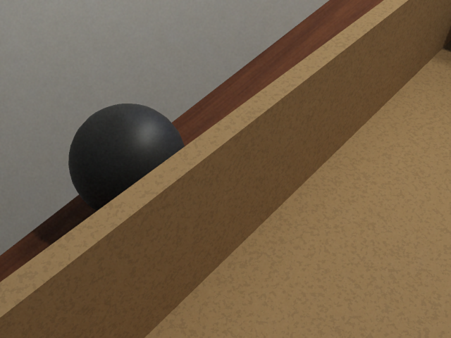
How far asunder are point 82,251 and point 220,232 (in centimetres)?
8.1

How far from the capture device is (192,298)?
231 millimetres

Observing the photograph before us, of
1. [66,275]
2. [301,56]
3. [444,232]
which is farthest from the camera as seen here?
[301,56]

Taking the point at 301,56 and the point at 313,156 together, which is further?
the point at 301,56

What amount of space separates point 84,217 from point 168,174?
10.2 centimetres

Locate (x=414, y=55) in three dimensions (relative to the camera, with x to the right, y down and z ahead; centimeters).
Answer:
(12.1, -7.3, 33.9)

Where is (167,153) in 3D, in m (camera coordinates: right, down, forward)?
(-0.026, -0.007, 0.239)

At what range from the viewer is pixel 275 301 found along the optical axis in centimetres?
23.1

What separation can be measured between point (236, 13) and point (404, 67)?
607mm

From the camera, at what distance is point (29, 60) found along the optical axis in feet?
1.924

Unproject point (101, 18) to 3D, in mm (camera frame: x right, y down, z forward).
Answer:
(-153, -185, 648)

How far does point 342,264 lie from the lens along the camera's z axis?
0.245m

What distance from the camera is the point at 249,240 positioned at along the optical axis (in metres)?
0.255

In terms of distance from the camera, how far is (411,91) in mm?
346

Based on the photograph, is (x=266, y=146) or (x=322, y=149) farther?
(x=322, y=149)

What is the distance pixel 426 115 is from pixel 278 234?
0.451 feet

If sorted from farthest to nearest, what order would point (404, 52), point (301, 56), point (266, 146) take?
point (301, 56) > point (404, 52) > point (266, 146)

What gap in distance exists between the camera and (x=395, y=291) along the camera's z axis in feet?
0.768

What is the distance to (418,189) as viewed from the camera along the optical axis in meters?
0.281

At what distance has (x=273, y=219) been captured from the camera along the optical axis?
26.5cm

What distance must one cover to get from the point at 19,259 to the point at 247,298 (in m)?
0.110

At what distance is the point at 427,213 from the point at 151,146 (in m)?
0.144

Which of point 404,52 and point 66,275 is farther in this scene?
point 404,52
